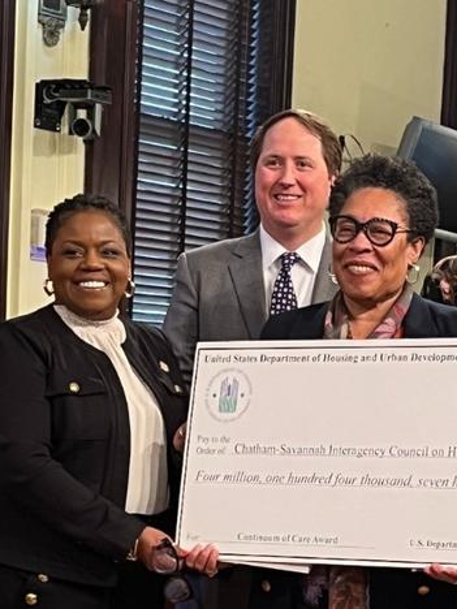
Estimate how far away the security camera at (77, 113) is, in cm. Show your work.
Opposite edges: (33, 103), (111, 103)
Actual size ≈ 25.8 cm
Apparent size = 111 - 33 = 78 px
Focal length ≈ 1280 px
Distance from the camera = focal length * actual size / apparent size = 1280 * 25.8 / 78 = 423.4 cm
